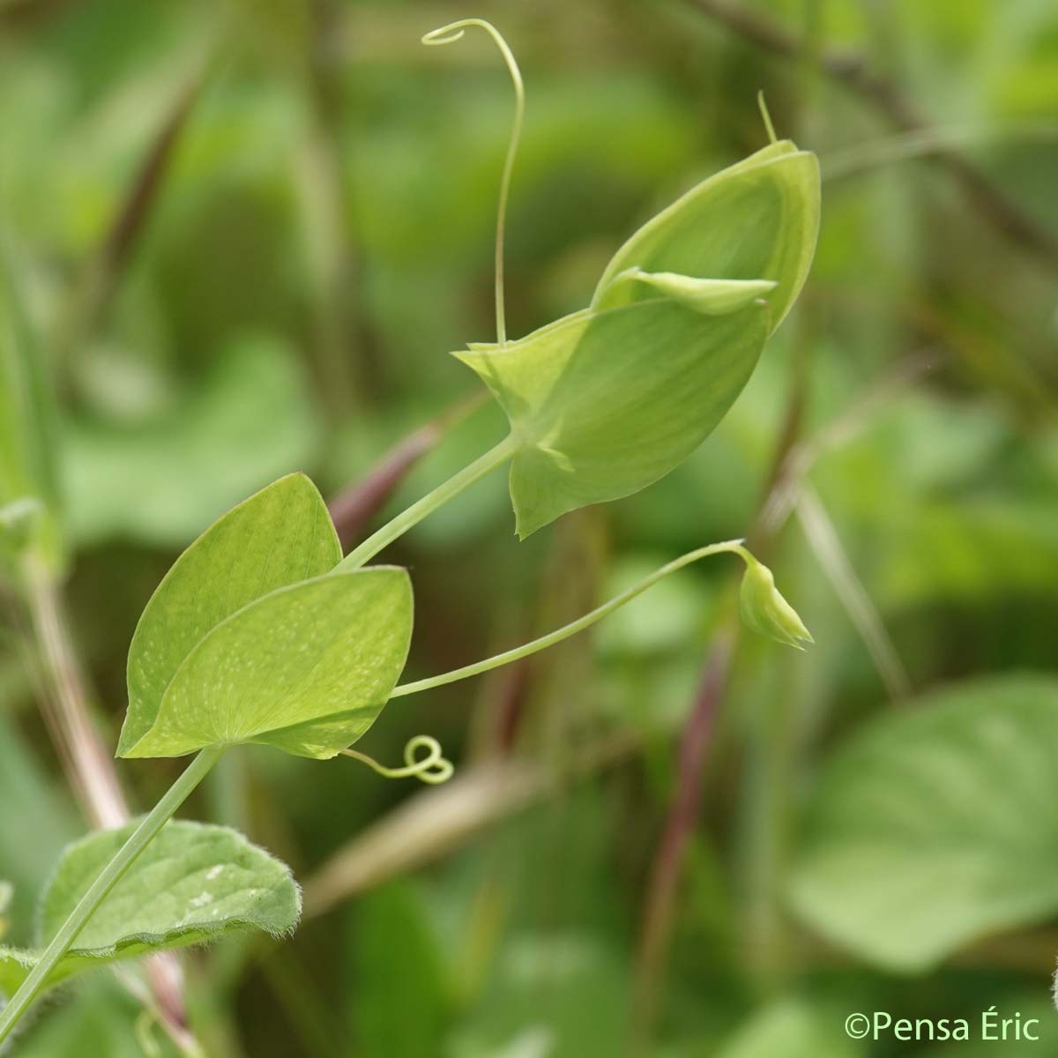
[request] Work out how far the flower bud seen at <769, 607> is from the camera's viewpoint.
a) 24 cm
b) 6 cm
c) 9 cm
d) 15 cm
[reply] d
